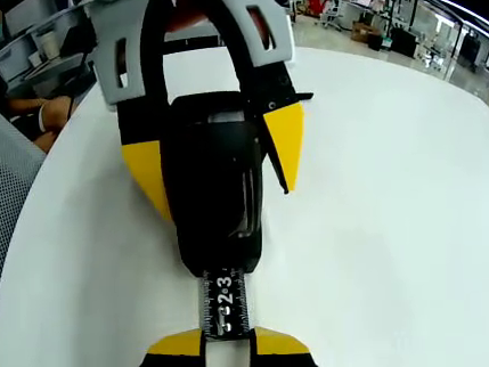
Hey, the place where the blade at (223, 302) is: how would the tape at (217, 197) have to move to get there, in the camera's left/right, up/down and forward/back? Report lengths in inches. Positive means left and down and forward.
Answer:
-0.1, +2.1, +0.7
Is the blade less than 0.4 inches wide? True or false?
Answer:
false
